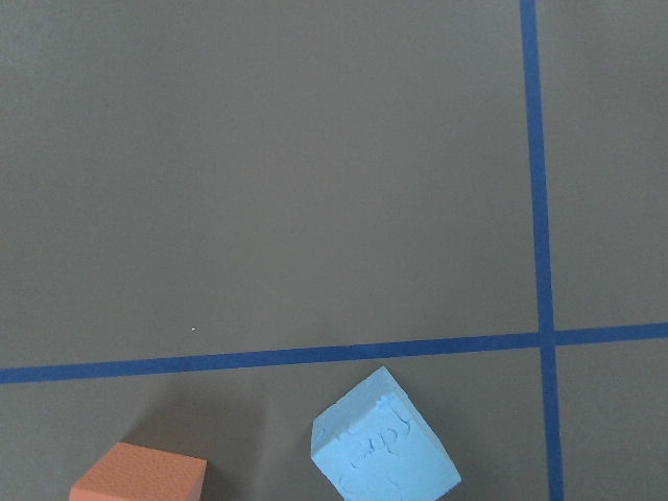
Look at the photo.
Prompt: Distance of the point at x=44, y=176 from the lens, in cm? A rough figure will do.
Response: Approximately 31 cm

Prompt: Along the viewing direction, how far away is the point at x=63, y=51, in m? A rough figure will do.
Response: Approximately 0.31 m

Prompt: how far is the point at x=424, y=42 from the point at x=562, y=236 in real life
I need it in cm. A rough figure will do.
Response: Approximately 15 cm

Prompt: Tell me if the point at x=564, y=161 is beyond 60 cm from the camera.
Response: No

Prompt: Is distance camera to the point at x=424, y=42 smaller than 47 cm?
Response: Yes

